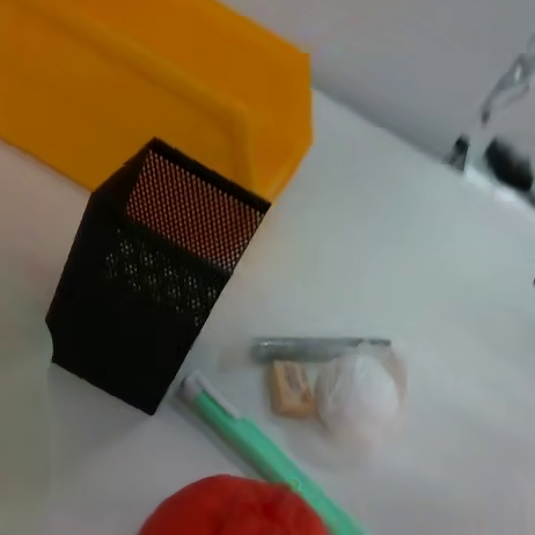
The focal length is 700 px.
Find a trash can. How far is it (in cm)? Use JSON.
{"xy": [141, 83], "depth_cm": 42.1}
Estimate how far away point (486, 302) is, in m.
0.597
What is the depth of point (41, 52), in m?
0.434
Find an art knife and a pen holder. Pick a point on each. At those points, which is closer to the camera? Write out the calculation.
Art knife: at (257, 444), depth ≈ 37.4 cm
Pen holder: at (158, 275), depth ≈ 31.7 cm
Compare the depths: 31.7 < 37.4
Answer: pen holder
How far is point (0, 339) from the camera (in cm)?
32.3
